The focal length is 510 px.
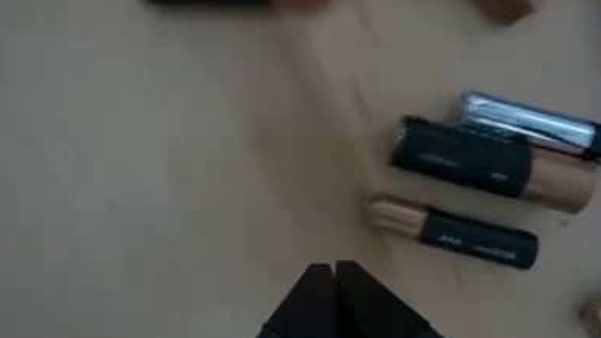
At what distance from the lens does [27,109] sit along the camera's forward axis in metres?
0.139

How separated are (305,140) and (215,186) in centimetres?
2.8

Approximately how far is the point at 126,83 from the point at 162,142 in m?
0.019

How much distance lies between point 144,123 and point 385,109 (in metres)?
0.066

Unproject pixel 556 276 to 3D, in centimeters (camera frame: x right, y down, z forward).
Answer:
(6.8, 2.9, 13.8)

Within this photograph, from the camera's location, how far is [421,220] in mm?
130

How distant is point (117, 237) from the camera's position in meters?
0.140

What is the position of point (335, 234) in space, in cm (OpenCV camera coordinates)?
(0.9, 1.8, 13.9)

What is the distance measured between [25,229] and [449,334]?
0.403 feet

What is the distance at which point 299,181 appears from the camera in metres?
0.139

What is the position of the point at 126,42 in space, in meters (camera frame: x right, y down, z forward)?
(-0.048, -0.034, 0.138)

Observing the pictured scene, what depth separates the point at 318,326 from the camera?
0.073 meters

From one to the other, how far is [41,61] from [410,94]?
0.334 feet

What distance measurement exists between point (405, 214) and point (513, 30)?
56 millimetres

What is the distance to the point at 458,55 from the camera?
0.449 feet

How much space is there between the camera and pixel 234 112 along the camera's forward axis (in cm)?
13.8

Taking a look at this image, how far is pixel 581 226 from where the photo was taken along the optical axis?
13.8 cm

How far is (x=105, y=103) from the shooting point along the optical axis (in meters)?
0.139
